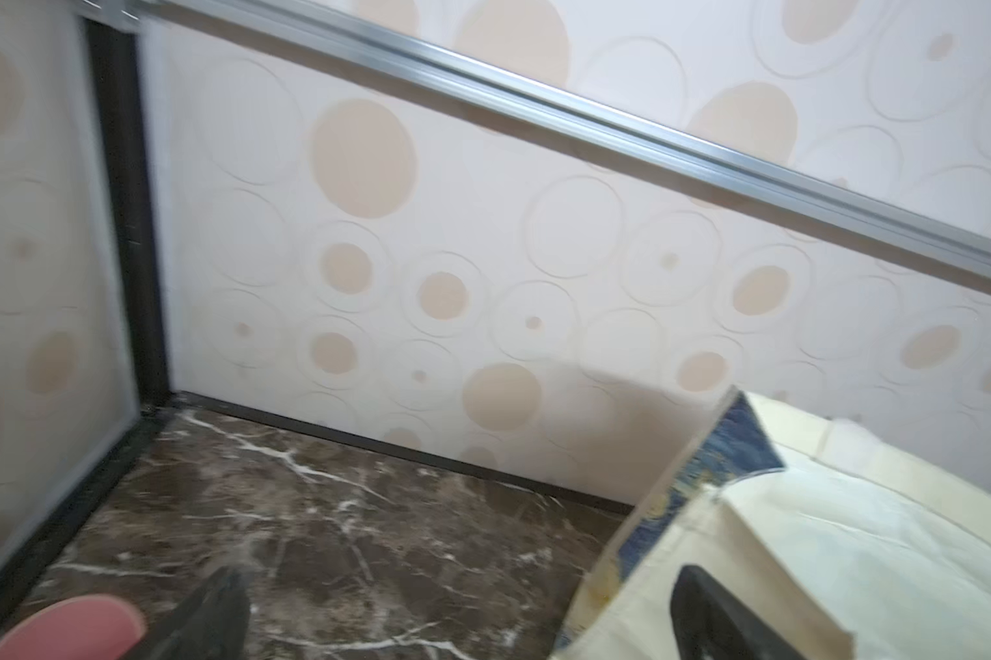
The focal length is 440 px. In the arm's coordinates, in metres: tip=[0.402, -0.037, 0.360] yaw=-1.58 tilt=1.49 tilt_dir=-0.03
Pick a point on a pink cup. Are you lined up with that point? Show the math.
Pink cup: pixel (66, 644)
Going straight down, the gripper lands: below the picture
Error right in the picture ≈ -0.174 m
Error up in the picture ≈ 0.086 m
Picture right, in the arm's axes = (cos(yaw), sin(yaw)) = (cos(-1.58), sin(-1.58)) = (-0.009, -1.000)
Picture up, in the arm's axes = (-sin(yaw), cos(yaw)) = (1.000, -0.009)
Move = error right * picture right + error up * picture up = -0.174 * (-0.009, -1.000) + 0.086 * (1.000, -0.009) = (0.088, 0.173) m
Goal = tip + move = (0.402, -0.037) + (0.088, 0.173) = (0.490, 0.136) m
Distance to move = sqrt(0.088^2 + 0.173^2) = 0.194 m
Lined up (within 0.02 m)? 0.194 >= 0.02, so no
